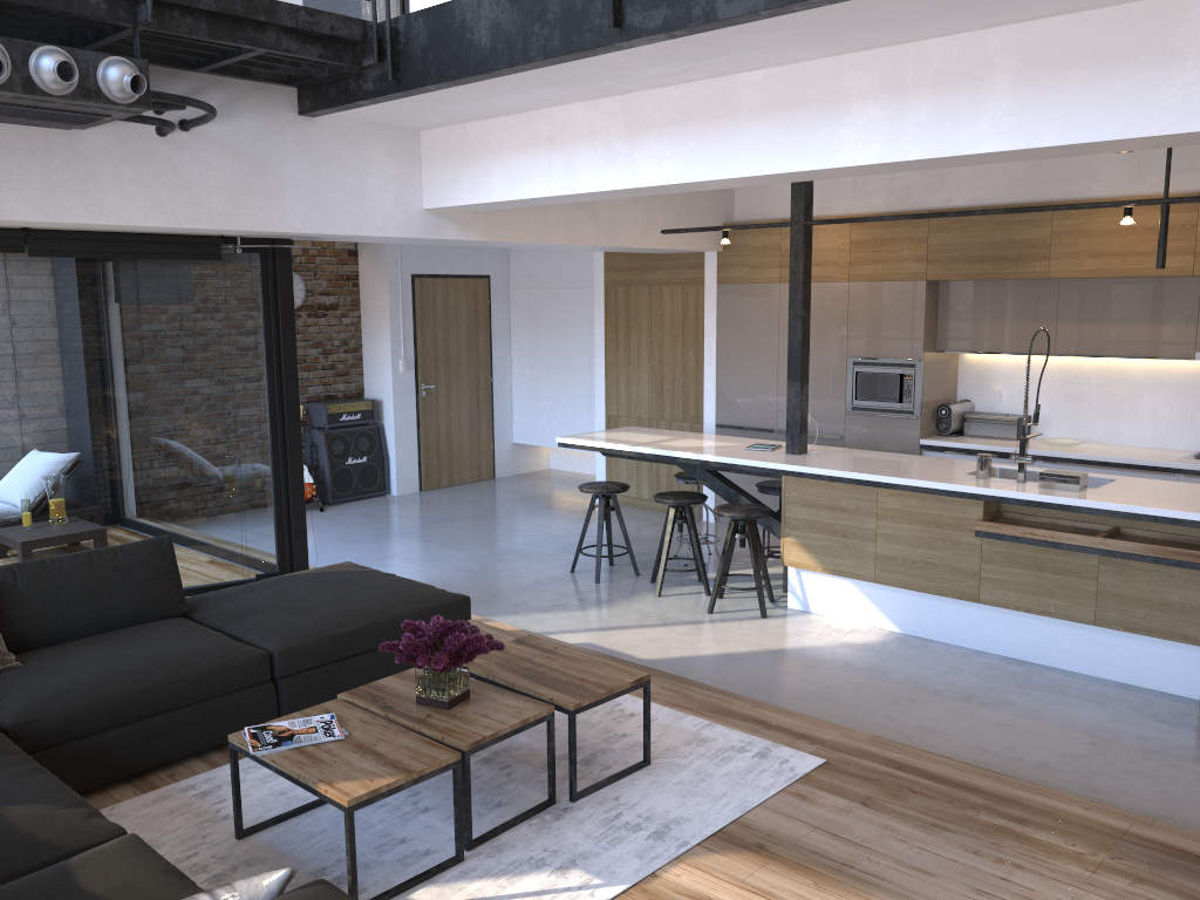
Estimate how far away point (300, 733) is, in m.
3.244
